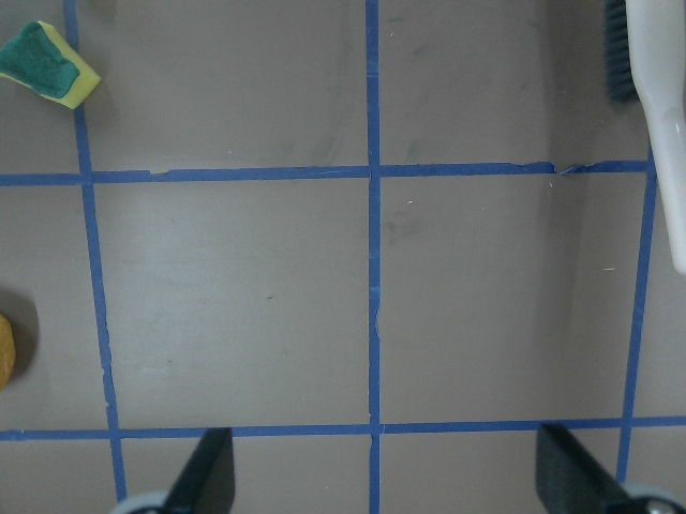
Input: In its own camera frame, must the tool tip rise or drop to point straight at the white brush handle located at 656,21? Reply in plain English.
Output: Go up to aim at the white brush handle located at 656,21.
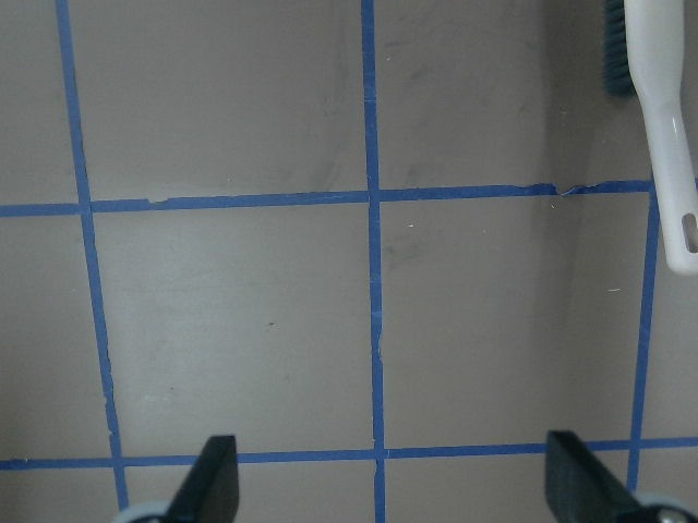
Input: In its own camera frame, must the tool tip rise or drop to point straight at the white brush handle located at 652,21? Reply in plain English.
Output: Go up to aim at the white brush handle located at 652,21.
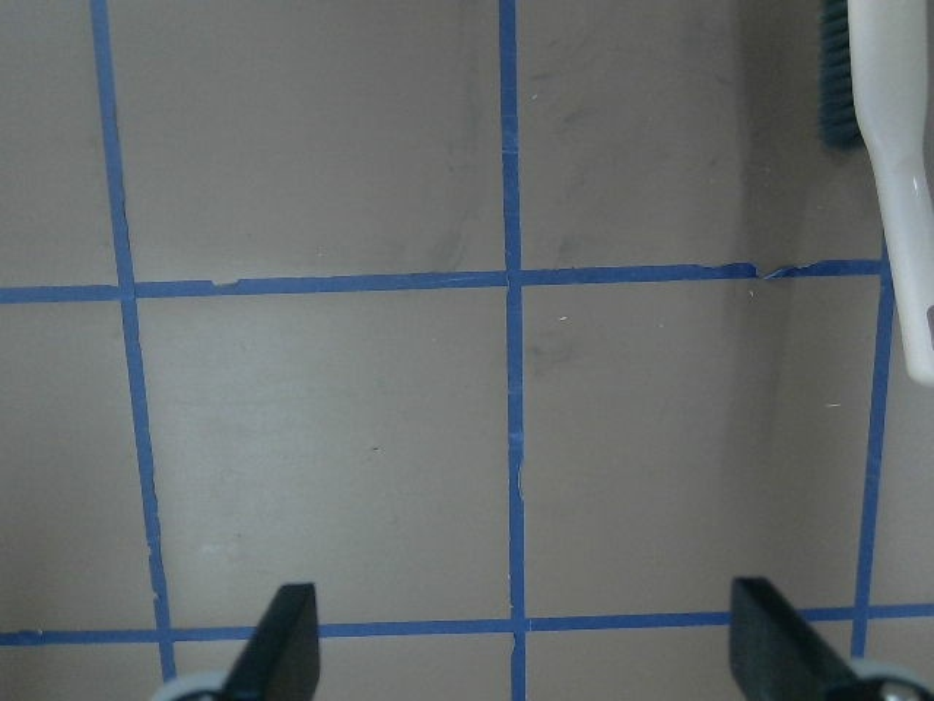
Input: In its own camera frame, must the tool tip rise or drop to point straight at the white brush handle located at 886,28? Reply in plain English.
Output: Go up to aim at the white brush handle located at 886,28.
